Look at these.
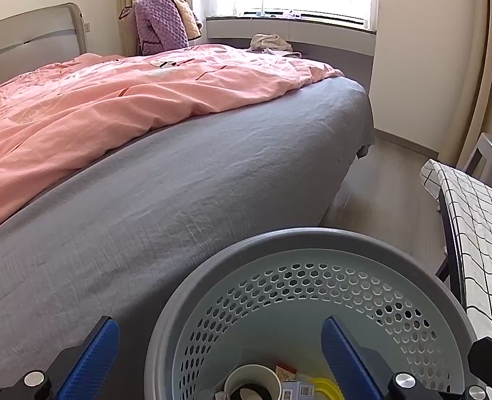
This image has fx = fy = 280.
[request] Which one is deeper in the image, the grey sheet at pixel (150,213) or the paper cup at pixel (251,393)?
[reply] the paper cup
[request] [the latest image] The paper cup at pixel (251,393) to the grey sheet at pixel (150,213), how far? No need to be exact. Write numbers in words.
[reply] twenty-six centimetres
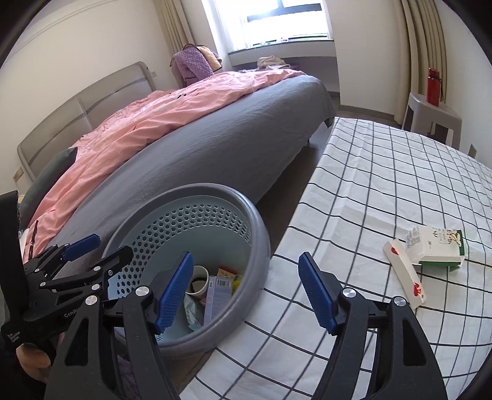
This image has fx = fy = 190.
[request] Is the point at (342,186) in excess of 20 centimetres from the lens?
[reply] yes
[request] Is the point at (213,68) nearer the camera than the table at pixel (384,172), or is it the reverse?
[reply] the table at pixel (384,172)
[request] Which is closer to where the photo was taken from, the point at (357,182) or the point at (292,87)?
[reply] the point at (357,182)
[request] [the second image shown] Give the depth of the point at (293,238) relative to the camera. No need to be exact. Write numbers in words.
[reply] twenty-one centimetres
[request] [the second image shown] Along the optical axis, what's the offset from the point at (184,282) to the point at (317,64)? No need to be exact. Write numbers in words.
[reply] one hundred fifty-five centimetres
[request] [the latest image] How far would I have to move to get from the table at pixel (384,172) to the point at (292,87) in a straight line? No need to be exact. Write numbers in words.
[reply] sixty-three centimetres
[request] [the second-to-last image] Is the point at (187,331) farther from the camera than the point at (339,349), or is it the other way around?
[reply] the point at (187,331)
